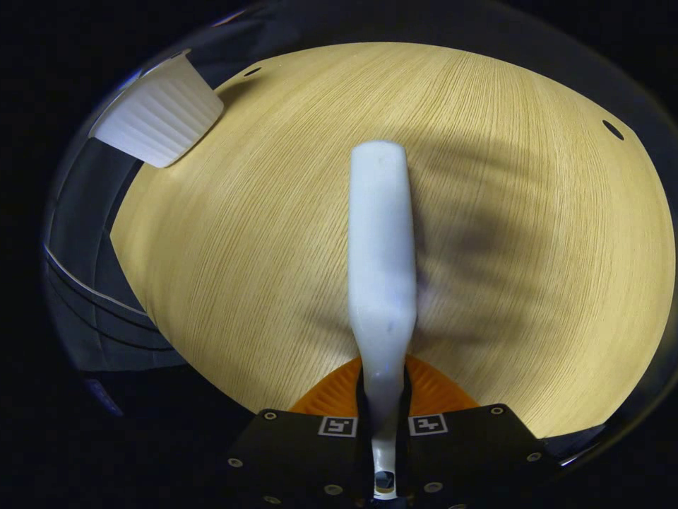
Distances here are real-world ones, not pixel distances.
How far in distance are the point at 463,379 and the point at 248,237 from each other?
218mm

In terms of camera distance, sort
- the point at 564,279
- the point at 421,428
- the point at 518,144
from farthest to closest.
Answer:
1. the point at 518,144
2. the point at 564,279
3. the point at 421,428

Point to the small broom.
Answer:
(381,247)

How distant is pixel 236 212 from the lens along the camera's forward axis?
203mm

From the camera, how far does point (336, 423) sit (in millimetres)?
65

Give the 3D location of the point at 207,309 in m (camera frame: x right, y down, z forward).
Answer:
(-0.136, 0.060, 0.195)

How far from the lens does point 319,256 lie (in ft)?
0.55

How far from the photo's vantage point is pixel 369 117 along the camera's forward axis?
7.24 inches

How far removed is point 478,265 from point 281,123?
0.862 feet

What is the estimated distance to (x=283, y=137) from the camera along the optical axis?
0.690 ft

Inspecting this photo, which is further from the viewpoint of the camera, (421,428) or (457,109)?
(457,109)

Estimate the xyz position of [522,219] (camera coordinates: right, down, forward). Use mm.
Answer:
(138, -32, 129)

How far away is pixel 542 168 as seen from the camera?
4.97 inches

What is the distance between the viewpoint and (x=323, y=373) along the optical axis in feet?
0.49

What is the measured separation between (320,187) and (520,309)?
19.0cm

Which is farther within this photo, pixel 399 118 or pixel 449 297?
pixel 399 118

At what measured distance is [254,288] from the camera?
0.594 ft

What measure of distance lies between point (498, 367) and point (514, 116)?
27.7cm
